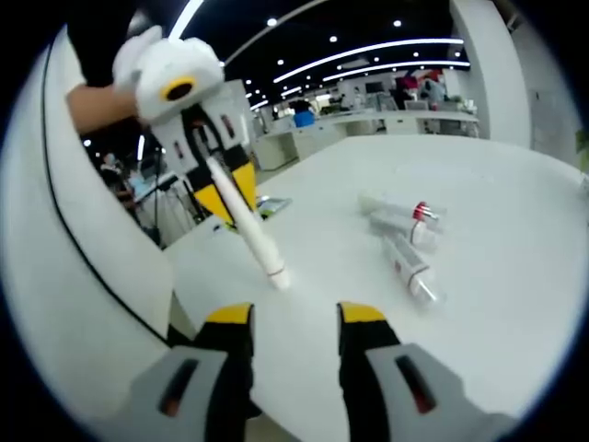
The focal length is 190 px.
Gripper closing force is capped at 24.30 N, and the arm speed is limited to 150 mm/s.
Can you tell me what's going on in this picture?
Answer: In an office-like room with bright ceiling lights, a hand-held gripper with yellow-tipped fingers has a slim white tube over a white table where a few clear tubes lie, while another gripper's jaws show in the foreground.
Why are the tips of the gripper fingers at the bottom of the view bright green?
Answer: They aren't green; those fingertips are yellow.
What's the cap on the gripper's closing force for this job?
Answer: 24.30 N
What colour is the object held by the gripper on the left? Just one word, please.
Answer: White
What's the range from the camera to the white tube seen at (250, 226)?
Answer: I'd estimate 18.7 cm.
how about the spot at pixel (393, 125), is it farther than 340 cm from the camera
Answer: no
